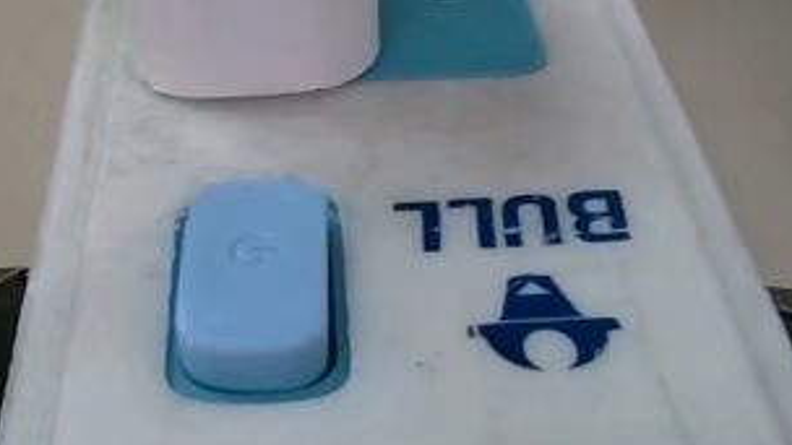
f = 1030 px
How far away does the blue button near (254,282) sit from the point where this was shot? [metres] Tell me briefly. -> The depth of the blue button near (254,282) is 0.072 m.
